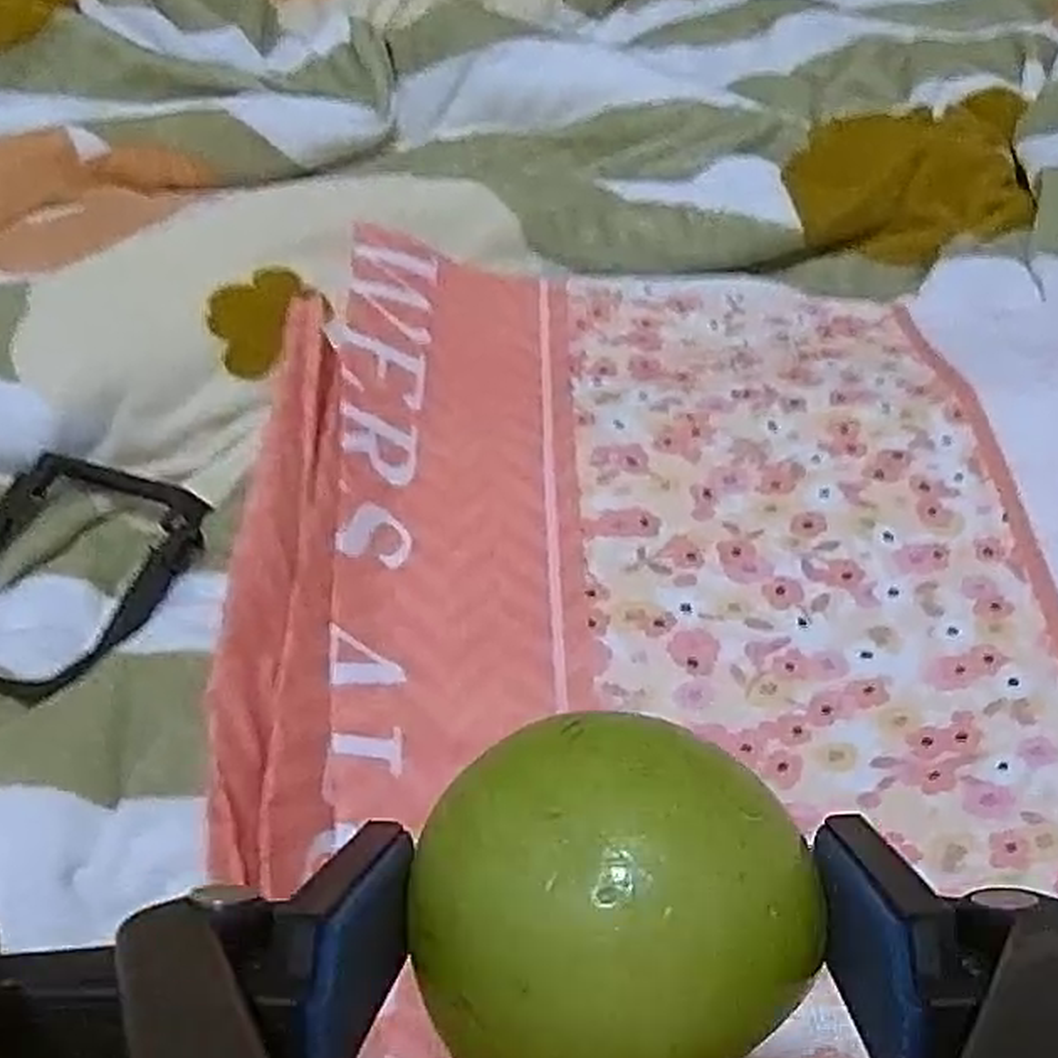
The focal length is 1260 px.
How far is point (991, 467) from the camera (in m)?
0.313
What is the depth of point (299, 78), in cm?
81.6
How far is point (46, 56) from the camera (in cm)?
77.9
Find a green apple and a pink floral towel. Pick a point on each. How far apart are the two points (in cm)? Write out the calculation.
Green apple: at (617, 921), depth ≈ 12.5 cm
Pink floral towel: at (739, 511), depth ≈ 30.4 cm
Difference across the image ≈ 5.8 cm
Depth difference = 30.4 − 12.5 = 17.9 cm
Total distance = √(difference across the image² + depth difference²) = √(5.8² + 17.9²) = 18.8 cm
